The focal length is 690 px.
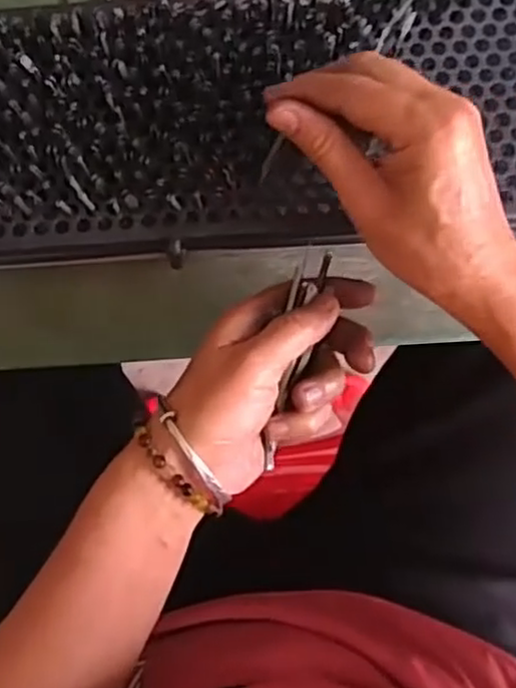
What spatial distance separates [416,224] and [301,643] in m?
0.22

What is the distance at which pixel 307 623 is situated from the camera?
1.266 feet

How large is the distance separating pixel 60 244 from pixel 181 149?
0.276 ft

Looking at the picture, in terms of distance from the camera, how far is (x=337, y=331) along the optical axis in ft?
1.19

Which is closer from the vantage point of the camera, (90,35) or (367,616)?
(90,35)

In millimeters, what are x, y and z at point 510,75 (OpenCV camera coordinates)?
(137, -148, 383)

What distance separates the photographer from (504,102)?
0.38 m

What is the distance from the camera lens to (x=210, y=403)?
318 millimetres

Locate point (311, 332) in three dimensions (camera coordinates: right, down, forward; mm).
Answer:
(24, -7, 333)

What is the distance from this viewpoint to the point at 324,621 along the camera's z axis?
387 millimetres

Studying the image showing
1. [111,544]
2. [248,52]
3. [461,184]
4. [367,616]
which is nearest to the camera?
[461,184]

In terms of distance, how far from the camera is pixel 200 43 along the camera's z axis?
1.151ft

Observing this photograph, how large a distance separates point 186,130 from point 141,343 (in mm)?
147

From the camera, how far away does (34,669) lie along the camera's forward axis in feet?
1.02

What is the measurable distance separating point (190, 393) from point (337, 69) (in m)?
0.16

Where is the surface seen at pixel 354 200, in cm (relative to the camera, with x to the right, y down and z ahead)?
(4.1, -6.3, 30.2)

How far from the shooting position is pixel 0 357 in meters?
0.44

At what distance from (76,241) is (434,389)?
0.31 m

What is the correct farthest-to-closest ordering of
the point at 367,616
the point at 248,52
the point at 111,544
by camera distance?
the point at 367,616
the point at 248,52
the point at 111,544

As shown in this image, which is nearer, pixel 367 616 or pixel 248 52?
pixel 248 52

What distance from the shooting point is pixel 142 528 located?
1.059ft

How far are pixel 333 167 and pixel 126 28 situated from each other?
0.15 metres

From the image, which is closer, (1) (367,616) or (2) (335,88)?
(2) (335,88)
